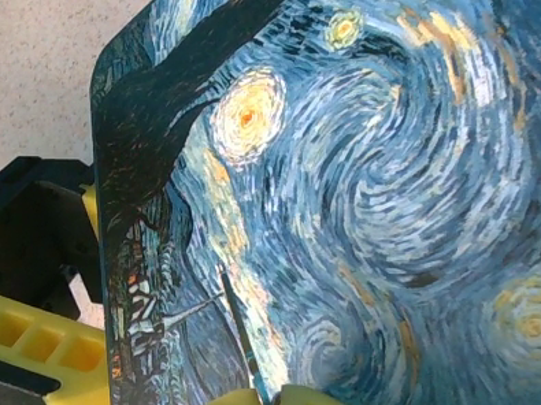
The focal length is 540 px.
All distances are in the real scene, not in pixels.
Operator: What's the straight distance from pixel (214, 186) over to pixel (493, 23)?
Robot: They're about 2.7 in apart.
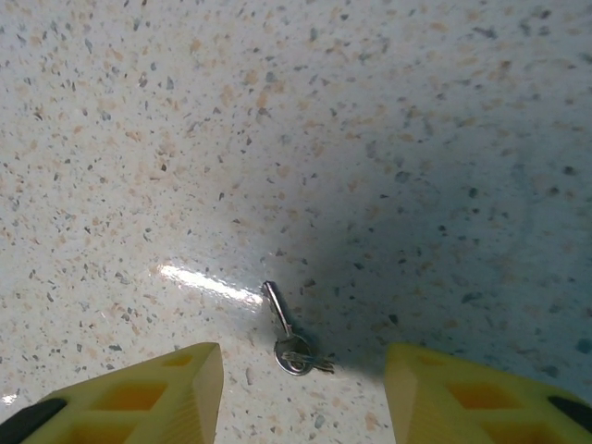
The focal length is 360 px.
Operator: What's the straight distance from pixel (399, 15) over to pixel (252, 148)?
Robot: They're about 2.0 in apart.
